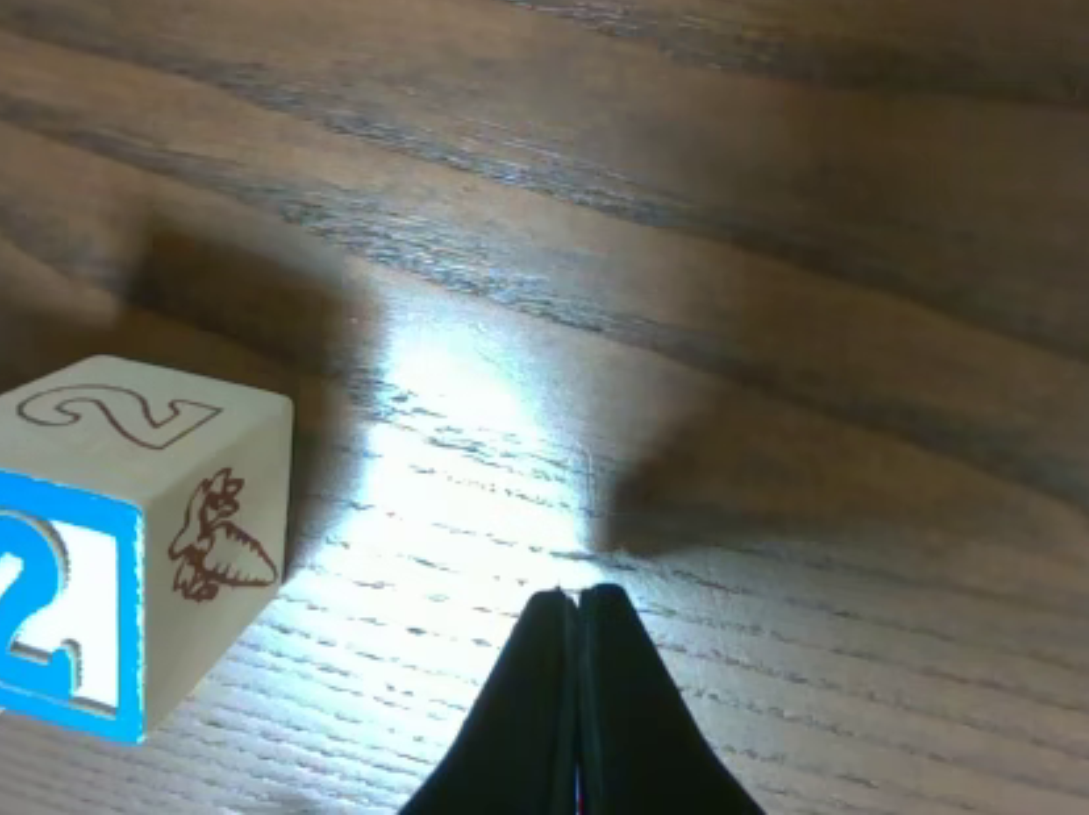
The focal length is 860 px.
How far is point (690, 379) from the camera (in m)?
0.098
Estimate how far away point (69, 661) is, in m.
0.085
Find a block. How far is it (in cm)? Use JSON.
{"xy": [90, 495], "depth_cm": 8.0}
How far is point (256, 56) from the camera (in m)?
0.097
